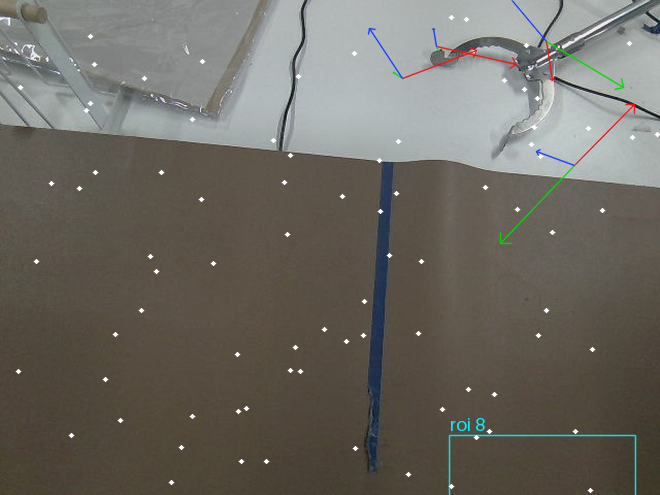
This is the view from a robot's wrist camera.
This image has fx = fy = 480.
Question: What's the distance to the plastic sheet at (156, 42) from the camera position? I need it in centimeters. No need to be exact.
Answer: about 59 cm

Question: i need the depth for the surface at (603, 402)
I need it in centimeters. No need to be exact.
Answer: about 37 cm

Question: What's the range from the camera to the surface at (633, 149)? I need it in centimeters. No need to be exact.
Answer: about 57 cm

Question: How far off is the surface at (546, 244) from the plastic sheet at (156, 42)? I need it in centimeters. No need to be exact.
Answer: about 51 cm

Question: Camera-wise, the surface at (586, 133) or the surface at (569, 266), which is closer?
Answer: the surface at (569, 266)

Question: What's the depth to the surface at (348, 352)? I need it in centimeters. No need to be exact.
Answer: about 38 cm

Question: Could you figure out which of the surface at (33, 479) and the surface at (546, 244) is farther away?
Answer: the surface at (546, 244)

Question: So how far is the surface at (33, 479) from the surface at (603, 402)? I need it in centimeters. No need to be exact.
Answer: about 43 cm

